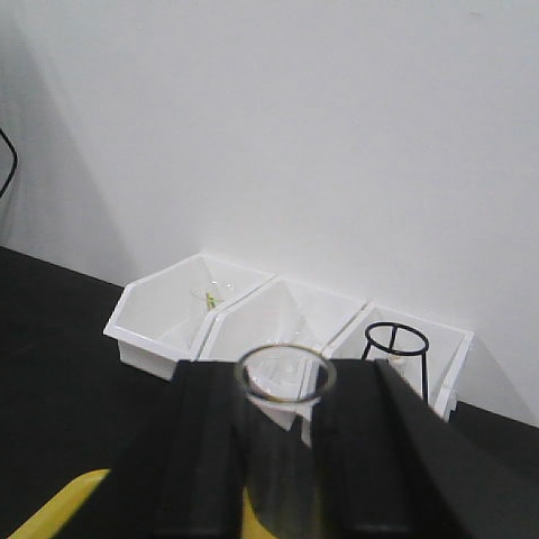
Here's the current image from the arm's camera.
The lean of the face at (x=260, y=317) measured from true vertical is 7°.
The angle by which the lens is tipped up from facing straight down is 69°.
